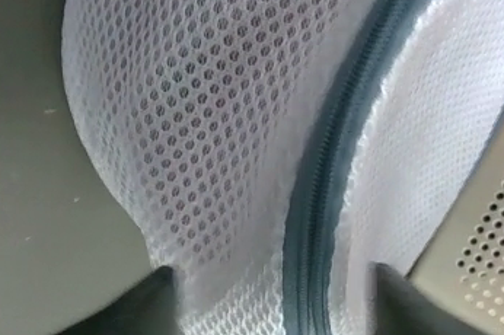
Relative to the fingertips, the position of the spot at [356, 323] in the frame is lower.
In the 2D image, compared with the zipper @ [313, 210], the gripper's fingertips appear lower.
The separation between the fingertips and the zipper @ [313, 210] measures 1 in.
